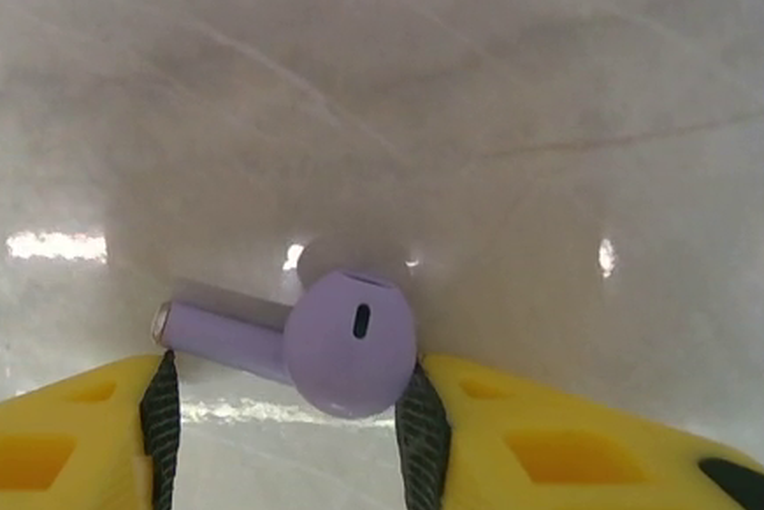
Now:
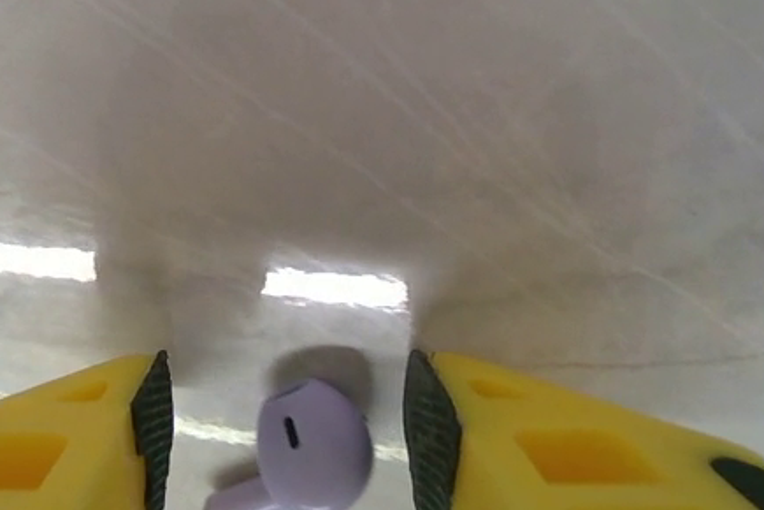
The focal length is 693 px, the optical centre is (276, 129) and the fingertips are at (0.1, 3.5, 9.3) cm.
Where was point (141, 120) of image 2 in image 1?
out of view
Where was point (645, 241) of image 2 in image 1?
out of view
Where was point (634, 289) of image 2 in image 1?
[611, 36]
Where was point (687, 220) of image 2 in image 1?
out of view
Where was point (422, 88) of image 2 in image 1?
out of view
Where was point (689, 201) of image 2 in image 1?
out of view
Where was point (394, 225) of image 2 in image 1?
out of view
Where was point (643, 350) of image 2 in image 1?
[631, 118]
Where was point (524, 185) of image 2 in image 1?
out of view
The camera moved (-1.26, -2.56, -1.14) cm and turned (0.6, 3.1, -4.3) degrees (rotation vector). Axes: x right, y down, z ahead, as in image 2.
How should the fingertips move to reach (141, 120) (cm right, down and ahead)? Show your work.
In image 1: out of view, so can't triangulate
Depth by eye ≈ 8.2 cm
Right of the camera = (x − centre x) × depth ÷ focal length = (141 − 276) × 8.2 ÷ 693 = -1.6 cm
Down from the camera = (y − centre y) × depth ÷ focal length = (120 − 129) × 8.2 ÷ 693 = -0.1 cm
From the fingertips = (right, down, depth) − fingertips = (-1.6, -0.1, 8.2) − (0.1, 3.5, 9.3) = (-1.7, -3.6, -1.1) cm
Would the fingertips close on that exact spot? no
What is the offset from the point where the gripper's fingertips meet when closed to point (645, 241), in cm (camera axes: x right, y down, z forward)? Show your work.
In image 1: out of view, so can't triangulate
Depth by eye ≈ 8.1 cm
Right of the camera = (x − centre x) × depth ÷ focal length = (645 − 276) × 8.1 ÷ 693 = 4.3 cm
Down from the camera = (y − centre y) × depth ÷ focal length = (241 − 129) × 8.1 ÷ 693 = 1.3 cm
From the fingertips = (right, down, depth) − fingertips = (4.3, 1.3, 8.1) − (0.1, 3.5, 9.3) = (4.2, -2.2, -1.2) cm
Would the fingertips close on that exact spot? no
